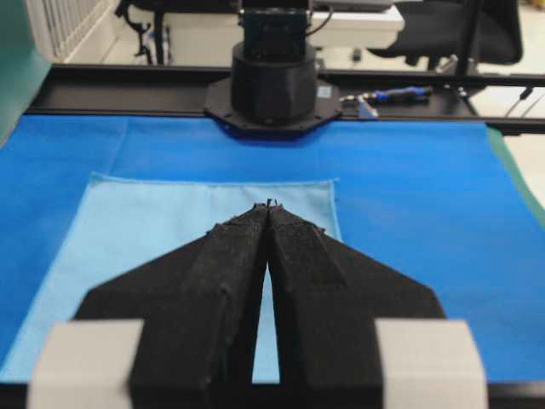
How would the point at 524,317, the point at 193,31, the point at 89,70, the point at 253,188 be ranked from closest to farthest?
the point at 524,317 → the point at 253,188 → the point at 89,70 → the point at 193,31

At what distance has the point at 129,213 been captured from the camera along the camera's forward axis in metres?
0.534

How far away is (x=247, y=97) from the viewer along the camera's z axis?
664mm

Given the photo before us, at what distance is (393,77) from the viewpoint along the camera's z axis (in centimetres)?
81.2

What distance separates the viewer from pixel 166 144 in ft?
2.136

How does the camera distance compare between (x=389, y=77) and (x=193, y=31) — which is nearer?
(x=389, y=77)

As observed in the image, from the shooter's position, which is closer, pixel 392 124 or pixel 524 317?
pixel 524 317

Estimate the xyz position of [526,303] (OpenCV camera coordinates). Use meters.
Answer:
(0.044, 0.017, 0.090)

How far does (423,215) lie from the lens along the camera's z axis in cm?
54.0

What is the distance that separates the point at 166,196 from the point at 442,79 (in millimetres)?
482

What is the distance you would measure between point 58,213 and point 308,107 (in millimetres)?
325

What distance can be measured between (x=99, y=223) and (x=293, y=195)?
0.197 metres

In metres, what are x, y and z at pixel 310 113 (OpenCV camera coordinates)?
(0.060, -0.110, 0.686)

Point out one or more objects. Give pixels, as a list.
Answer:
- towel [152,230]

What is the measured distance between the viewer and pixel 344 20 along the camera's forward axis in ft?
3.503

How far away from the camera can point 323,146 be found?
655 millimetres

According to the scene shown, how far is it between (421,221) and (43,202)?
377 millimetres

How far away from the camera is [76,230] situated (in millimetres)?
508
